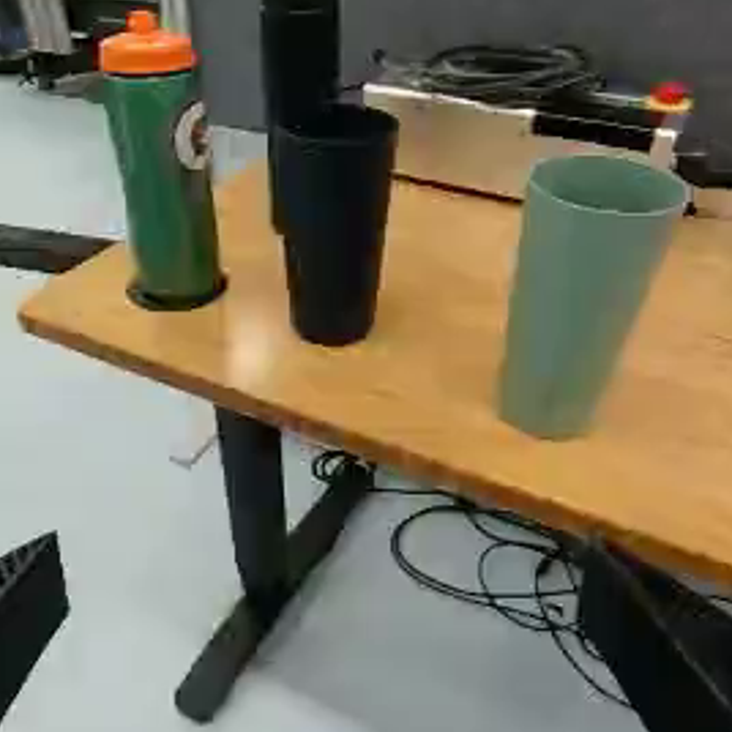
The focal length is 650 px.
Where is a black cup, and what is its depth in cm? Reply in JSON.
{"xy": [334, 157], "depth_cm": 42.1}
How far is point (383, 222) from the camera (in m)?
0.476
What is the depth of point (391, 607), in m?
1.100
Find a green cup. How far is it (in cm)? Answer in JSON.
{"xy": [602, 214], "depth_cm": 33.4}
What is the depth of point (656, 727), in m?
0.142
